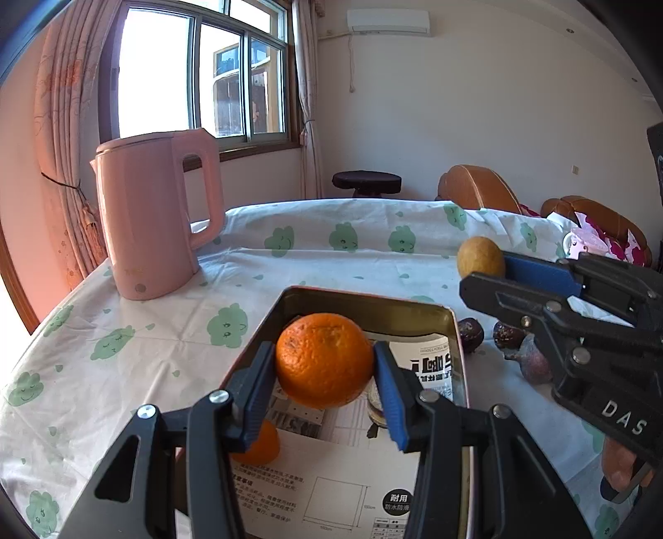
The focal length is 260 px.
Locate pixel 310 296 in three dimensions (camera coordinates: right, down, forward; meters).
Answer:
(-0.012, 0.012, 0.229)

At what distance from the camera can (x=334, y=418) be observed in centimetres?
16.3

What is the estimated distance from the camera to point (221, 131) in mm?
1325

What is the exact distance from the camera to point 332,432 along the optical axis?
0.154 metres

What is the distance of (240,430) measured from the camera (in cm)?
6.5

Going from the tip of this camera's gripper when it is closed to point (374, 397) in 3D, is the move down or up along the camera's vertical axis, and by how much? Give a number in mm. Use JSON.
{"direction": "down", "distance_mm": 37}

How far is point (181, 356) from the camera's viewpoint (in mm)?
207

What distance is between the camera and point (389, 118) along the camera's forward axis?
1993 mm

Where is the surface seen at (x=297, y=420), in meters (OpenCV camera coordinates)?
(-0.019, 0.097, 0.162)

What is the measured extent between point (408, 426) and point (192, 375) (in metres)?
0.192

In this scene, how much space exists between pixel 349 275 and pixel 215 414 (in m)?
0.266

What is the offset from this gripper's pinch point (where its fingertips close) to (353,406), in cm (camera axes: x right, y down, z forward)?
(2.2, 5.6, 4.1)

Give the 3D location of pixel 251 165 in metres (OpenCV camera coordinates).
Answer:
(-0.496, -0.803, 1.541)

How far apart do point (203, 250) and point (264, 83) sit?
2.023 m

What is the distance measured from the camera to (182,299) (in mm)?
286

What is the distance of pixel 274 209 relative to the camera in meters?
0.400

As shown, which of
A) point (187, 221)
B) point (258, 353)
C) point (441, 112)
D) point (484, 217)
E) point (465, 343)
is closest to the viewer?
point (258, 353)

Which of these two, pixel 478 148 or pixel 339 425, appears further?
pixel 478 148

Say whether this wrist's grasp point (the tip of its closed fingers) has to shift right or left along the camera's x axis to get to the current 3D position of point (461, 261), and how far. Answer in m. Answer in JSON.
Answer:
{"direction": "right", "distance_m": 0.068}

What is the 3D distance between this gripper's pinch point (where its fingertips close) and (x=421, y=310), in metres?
0.113

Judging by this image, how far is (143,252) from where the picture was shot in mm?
263

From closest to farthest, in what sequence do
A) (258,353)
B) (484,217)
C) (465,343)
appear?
(258,353) → (465,343) → (484,217)

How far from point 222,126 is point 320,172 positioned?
1.112 m

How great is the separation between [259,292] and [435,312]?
0.199 metres

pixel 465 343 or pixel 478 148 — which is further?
pixel 478 148

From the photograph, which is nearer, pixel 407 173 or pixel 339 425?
pixel 339 425

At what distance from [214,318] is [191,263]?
0.410 feet
